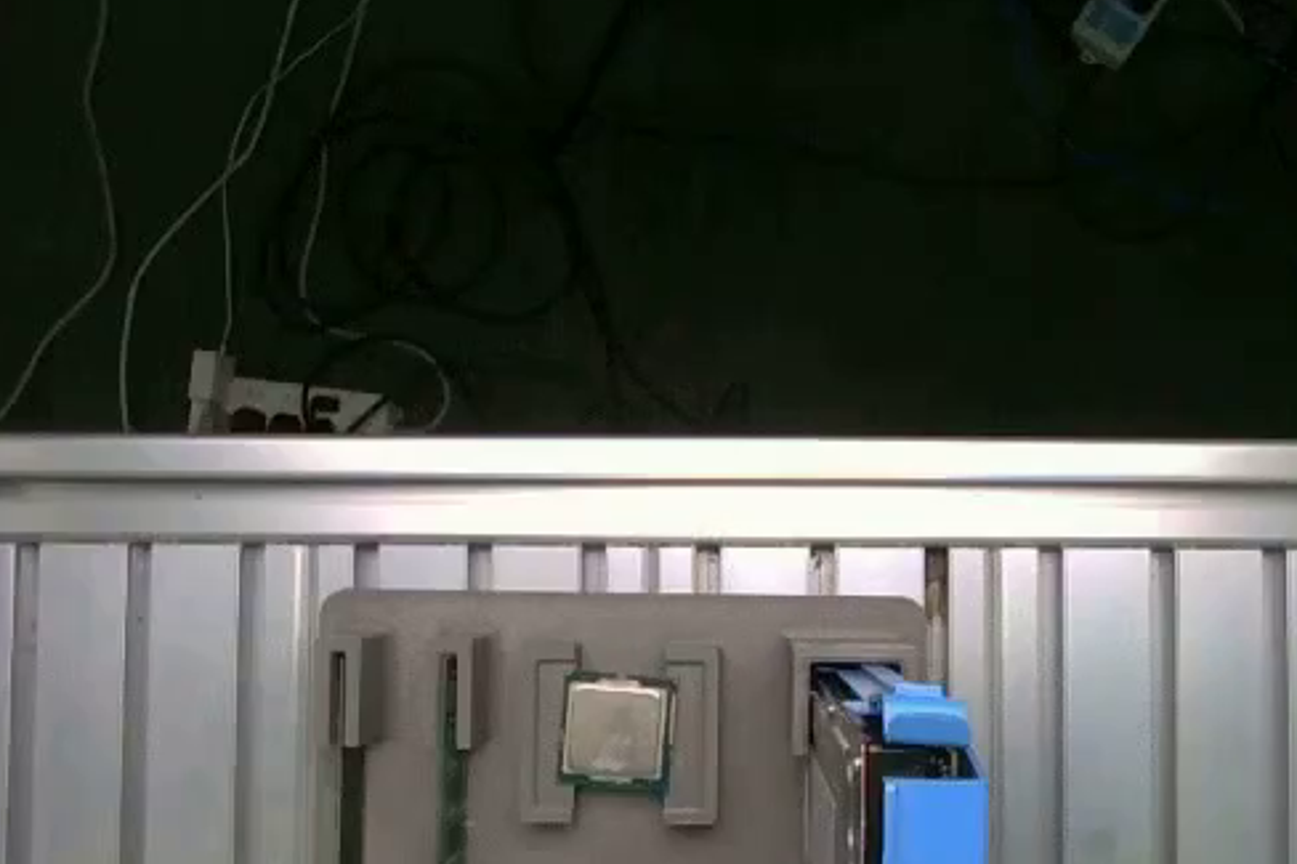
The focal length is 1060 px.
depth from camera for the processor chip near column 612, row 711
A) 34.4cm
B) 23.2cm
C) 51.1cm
A
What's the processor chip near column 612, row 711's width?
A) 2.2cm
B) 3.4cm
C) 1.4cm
B
